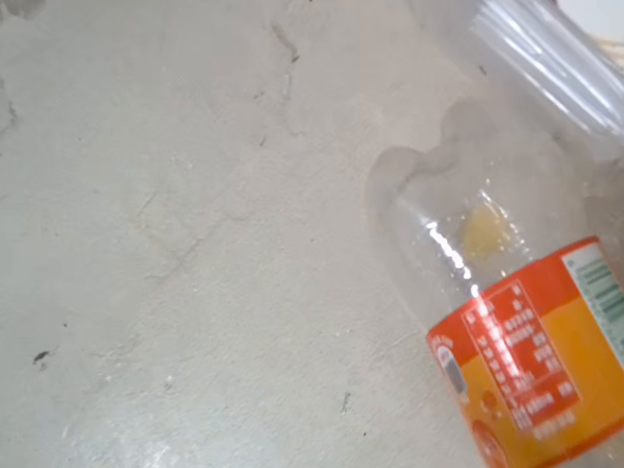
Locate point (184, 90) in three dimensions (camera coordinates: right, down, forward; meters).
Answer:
(-0.047, -0.054, 0.240)

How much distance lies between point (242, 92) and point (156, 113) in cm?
3.6

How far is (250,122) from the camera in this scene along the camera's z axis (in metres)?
0.226

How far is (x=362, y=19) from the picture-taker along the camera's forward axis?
217 millimetres

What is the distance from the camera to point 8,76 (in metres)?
0.273

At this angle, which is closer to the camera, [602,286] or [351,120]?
[602,286]

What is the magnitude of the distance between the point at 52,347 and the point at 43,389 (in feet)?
0.047

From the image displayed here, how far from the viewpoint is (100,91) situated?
0.254 m

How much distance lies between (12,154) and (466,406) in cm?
21.6

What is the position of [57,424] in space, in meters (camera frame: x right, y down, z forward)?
(-0.087, 0.065, 0.227)

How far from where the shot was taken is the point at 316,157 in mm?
212

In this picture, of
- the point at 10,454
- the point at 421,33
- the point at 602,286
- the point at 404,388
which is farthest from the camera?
the point at 10,454

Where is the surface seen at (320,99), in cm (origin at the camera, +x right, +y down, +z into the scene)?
(0.5, -4.9, 21.7)

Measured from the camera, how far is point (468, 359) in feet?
0.405

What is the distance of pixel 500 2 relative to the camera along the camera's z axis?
13.6cm

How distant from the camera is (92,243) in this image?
9.43 inches

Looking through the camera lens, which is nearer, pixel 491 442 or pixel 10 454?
pixel 491 442

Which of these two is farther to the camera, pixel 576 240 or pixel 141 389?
pixel 141 389

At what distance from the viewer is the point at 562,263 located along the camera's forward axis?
0.381 feet

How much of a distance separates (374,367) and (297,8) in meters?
0.140

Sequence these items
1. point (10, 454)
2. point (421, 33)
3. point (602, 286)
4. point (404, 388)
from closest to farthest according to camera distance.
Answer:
1. point (602, 286)
2. point (404, 388)
3. point (421, 33)
4. point (10, 454)

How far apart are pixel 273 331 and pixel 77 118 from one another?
0.398ft

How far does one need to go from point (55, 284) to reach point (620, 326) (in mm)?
210
